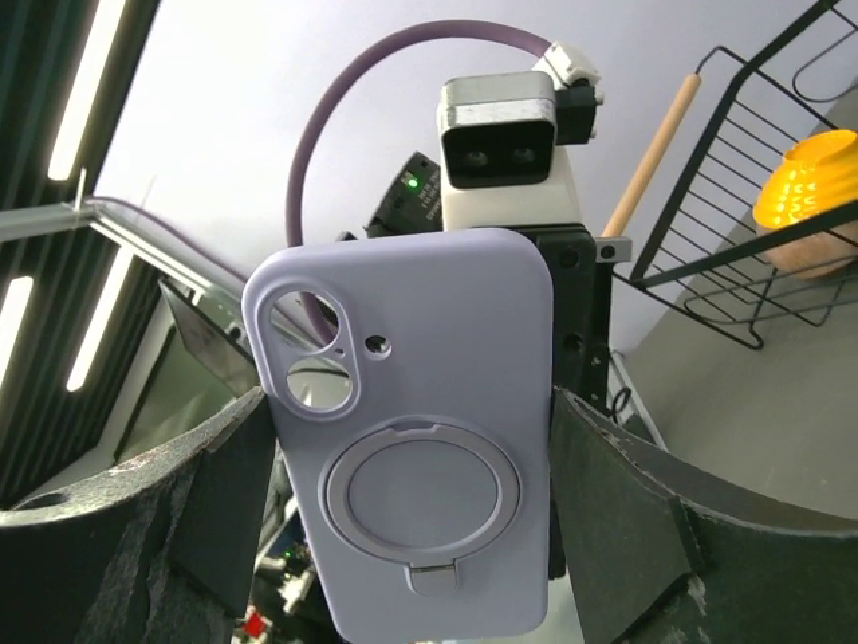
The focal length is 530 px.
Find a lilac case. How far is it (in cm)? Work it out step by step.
Pixel: (418, 476)
Edges: (283, 447), (547, 428)
Size in the image = √((547 - 283)² + (447 - 428)²) = 265 px
Actual size ≈ 7.0 cm
Distance from the camera = focal length × actual size / size in the image = 530 × 7.0 / 265 = 14.0 cm
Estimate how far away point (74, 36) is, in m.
2.273
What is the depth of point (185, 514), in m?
0.084
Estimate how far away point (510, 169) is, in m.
0.209
